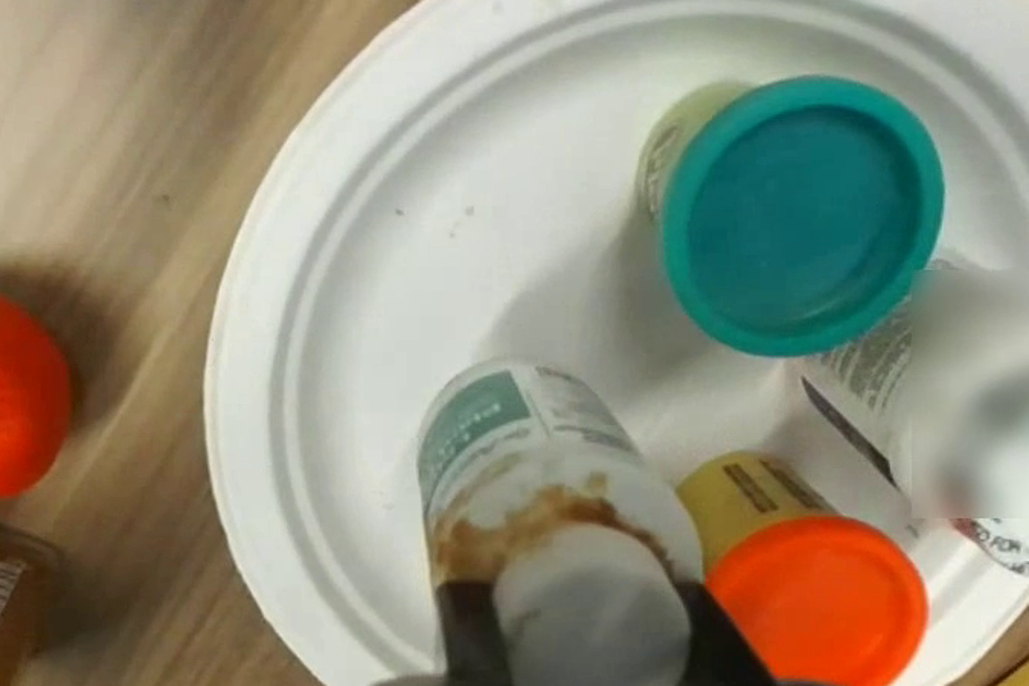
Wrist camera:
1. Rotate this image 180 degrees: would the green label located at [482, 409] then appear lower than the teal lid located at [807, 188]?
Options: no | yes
no
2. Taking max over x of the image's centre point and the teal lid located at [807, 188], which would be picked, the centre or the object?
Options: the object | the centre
the object
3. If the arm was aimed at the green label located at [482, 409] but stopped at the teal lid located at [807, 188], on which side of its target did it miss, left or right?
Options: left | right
right
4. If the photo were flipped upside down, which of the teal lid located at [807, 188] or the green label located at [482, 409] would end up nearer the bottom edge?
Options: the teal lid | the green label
the teal lid
